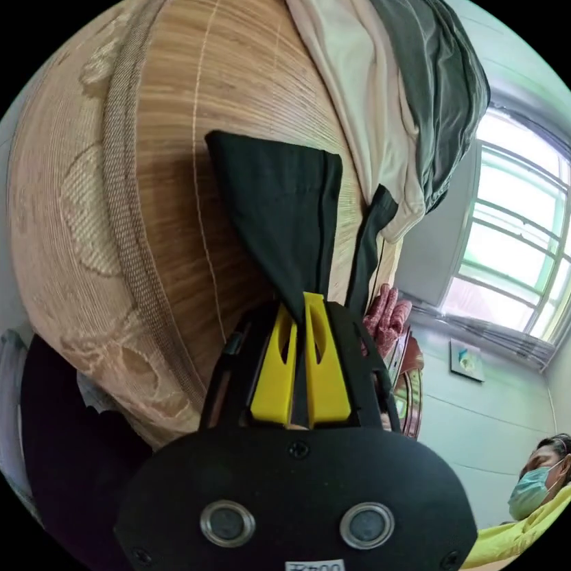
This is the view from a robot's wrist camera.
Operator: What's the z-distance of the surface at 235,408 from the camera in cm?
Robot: The surface at 235,408 lies at roughly 6.0 cm from the camera.
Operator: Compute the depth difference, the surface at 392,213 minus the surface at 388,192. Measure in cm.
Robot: Behind the surface at 388,192, at a greater camera distance, sits the surface at 392,213, by 9.6 cm.
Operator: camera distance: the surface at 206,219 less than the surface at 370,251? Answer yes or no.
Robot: yes
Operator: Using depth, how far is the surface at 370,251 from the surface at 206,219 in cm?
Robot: A straight line from the surface at 370,251 to the surface at 206,219 would be 47.2 cm long.
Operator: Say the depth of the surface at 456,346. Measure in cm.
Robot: The depth of the surface at 456,346 is 208.1 cm.
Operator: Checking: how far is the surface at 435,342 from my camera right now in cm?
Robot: The image puts the surface at 435,342 at a depth of 222.9 cm.
